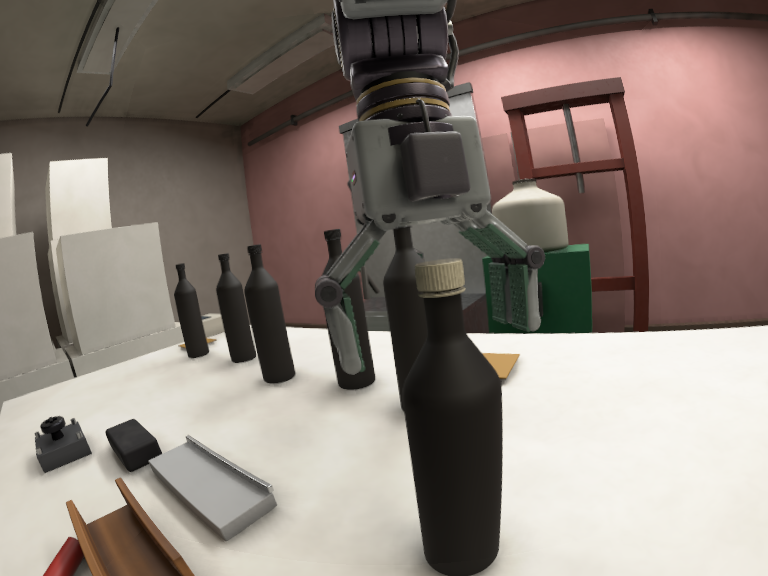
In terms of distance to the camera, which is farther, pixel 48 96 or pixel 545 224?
pixel 48 96

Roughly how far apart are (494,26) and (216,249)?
14.545 feet

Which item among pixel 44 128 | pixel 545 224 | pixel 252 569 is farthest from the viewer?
pixel 44 128

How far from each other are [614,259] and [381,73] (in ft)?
10.039

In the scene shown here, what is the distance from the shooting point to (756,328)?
18.96 inches

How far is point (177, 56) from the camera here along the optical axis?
2530 millimetres

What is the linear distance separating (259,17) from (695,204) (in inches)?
160.58

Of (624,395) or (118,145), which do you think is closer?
(624,395)

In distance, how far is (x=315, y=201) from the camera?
14.098ft

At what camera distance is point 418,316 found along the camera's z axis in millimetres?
499

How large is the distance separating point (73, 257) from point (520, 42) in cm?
392.6

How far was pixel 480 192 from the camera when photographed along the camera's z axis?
8.16 inches

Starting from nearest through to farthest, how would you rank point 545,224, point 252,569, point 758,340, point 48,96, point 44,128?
point 252,569 < point 758,340 < point 545,224 < point 48,96 < point 44,128

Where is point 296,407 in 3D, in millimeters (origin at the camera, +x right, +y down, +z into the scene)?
(-162, 221, 616)

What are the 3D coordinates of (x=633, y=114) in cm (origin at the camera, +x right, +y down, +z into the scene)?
(212.4, -147.7, 222.5)

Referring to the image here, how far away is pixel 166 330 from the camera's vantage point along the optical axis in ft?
6.667

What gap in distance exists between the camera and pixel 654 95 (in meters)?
2.066

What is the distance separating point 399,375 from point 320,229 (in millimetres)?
3988

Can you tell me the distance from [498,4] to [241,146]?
13.638 feet

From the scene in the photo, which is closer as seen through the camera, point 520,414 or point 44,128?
point 520,414

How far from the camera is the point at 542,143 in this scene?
268.6 centimetres

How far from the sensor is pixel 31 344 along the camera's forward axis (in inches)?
49.71

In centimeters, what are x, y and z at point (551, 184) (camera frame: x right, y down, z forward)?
(144.6, -89.3, 272.7)
